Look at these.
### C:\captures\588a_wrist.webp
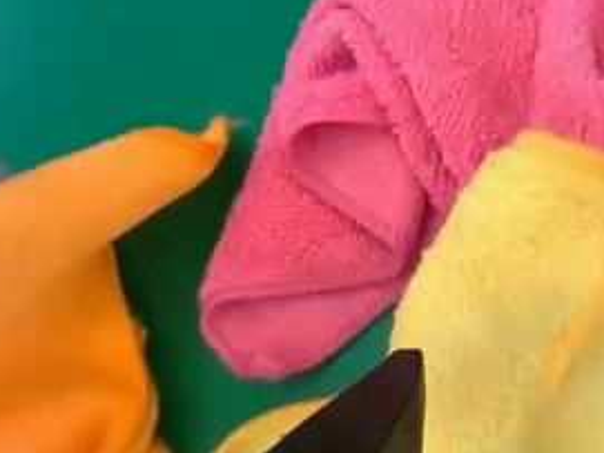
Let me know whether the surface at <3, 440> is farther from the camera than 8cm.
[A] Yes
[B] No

[A]

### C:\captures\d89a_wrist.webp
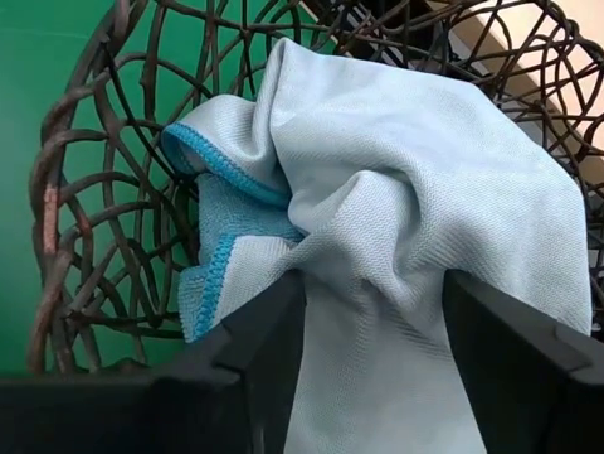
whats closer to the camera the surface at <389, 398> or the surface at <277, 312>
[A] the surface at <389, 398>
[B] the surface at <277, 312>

[B]

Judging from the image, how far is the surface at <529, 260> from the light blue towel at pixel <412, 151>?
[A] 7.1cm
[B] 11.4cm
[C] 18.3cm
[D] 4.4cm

[D]

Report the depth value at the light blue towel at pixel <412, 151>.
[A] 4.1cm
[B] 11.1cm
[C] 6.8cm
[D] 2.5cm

[B]

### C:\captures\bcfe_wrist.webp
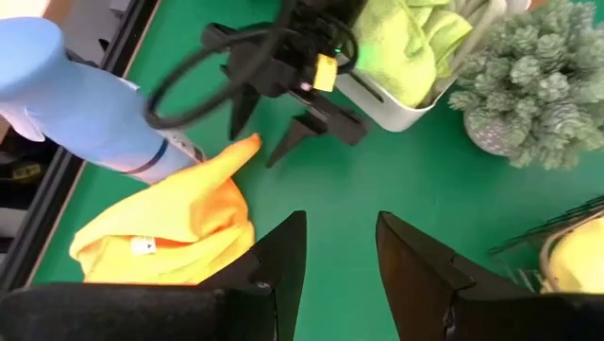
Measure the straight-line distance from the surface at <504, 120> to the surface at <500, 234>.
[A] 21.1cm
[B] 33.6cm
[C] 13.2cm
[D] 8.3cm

[C]

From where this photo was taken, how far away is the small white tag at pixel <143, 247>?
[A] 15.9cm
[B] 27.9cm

[B]

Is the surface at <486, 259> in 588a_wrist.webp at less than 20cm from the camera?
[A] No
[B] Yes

[B]

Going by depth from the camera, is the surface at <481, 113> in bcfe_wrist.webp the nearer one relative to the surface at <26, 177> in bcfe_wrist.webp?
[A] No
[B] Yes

[B]

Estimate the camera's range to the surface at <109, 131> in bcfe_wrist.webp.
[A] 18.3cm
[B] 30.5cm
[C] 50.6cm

[A]

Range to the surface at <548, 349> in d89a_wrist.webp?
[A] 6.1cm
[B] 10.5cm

[A]

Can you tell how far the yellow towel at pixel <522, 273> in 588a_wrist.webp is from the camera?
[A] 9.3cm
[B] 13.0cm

[B]

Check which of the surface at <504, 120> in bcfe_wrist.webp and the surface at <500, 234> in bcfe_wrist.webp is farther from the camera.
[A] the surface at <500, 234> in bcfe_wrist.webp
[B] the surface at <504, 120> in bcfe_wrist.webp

[A]

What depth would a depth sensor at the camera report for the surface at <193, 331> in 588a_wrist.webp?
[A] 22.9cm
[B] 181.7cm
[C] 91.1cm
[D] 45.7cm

[A]

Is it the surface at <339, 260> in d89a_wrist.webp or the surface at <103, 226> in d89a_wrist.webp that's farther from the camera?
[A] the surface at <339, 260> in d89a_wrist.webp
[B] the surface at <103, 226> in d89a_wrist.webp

[B]

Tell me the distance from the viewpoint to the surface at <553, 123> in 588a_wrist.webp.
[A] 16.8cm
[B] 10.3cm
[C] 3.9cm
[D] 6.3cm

[A]

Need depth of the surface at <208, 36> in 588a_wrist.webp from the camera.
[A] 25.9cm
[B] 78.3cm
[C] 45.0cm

[A]

